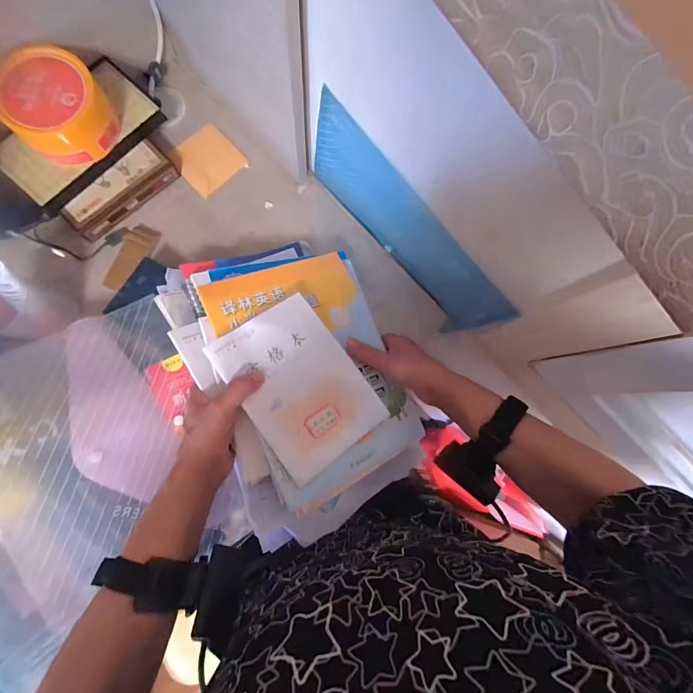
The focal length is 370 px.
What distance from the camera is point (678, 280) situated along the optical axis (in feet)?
0.444

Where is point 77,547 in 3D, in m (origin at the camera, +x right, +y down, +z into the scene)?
(-0.280, 0.208, 0.382)

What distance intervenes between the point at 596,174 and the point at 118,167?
1.849 ft

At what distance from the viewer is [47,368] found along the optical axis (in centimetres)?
41.1

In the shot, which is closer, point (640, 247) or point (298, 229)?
point (640, 247)

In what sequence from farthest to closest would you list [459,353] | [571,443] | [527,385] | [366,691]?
[459,353]
[527,385]
[571,443]
[366,691]

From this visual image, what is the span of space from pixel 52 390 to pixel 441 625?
0.441 meters

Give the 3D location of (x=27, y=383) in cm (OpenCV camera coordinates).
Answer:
(-34.8, 4.0, 40.1)

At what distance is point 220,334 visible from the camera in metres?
0.396

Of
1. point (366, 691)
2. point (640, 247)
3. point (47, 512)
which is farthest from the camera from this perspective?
point (47, 512)

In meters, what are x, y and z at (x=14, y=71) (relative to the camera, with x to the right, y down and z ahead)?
(-0.366, -0.303, 0.405)

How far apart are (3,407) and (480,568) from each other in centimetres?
47.3

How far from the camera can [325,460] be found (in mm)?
390

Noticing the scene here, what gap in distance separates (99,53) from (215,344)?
0.438 meters

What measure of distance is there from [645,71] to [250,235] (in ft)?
1.614

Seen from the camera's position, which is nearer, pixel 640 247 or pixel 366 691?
pixel 640 247

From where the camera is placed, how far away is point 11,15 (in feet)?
1.345

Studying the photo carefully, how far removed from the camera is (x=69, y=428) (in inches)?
15.78

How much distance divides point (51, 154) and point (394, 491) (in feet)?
1.940

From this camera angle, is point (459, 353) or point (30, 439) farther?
point (459, 353)

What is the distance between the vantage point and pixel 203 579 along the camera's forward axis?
0.323 meters

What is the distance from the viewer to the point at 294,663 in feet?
0.593

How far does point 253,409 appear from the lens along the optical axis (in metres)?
0.379
